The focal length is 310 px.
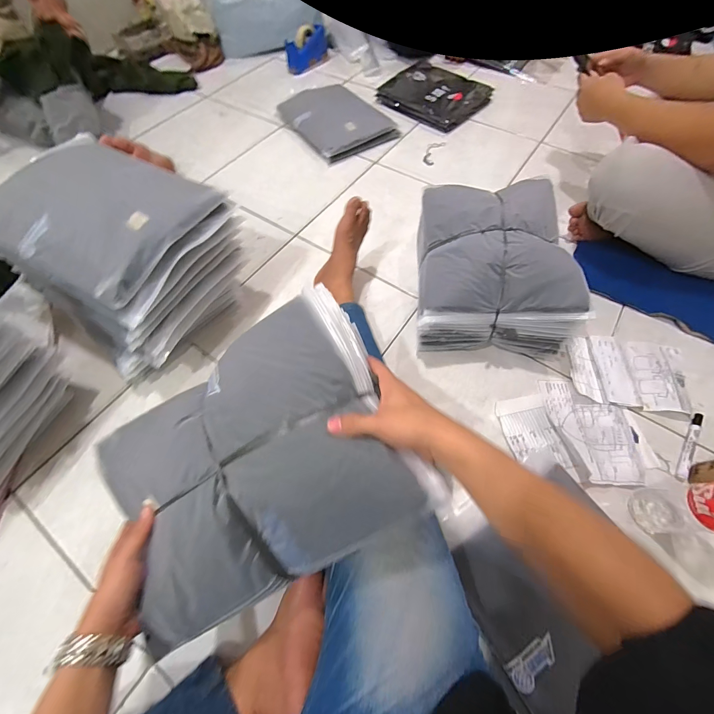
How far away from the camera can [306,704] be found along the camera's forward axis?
362 mm

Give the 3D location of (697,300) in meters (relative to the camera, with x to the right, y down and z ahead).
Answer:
(0.802, -0.132, 0.733)

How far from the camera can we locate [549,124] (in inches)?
40.01

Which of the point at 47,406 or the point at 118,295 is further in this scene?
the point at 47,406

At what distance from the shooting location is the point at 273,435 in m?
0.34

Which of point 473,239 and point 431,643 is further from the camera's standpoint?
point 473,239

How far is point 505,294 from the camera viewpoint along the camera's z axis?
0.57 metres

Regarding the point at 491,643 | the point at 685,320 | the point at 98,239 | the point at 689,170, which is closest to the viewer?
the point at 491,643

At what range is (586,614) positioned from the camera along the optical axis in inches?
9.70

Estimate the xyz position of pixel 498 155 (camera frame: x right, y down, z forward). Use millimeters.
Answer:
(444, -632, 978)

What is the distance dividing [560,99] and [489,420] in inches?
45.80

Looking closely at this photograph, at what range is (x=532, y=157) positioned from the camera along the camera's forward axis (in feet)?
3.19

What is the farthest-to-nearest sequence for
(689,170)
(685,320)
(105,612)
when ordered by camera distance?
(685,320), (689,170), (105,612)

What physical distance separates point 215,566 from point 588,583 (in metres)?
0.35

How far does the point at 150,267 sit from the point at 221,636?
57.1cm

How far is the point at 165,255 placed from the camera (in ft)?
1.63

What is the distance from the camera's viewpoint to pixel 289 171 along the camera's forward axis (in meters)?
0.96

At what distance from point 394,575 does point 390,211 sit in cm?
82.8

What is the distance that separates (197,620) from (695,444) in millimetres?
848

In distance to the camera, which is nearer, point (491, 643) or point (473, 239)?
point (491, 643)

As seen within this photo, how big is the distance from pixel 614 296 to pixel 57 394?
4.017ft

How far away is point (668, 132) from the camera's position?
60.0cm

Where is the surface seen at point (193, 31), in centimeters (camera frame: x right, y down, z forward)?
(-58.0, -115.8, 110.7)
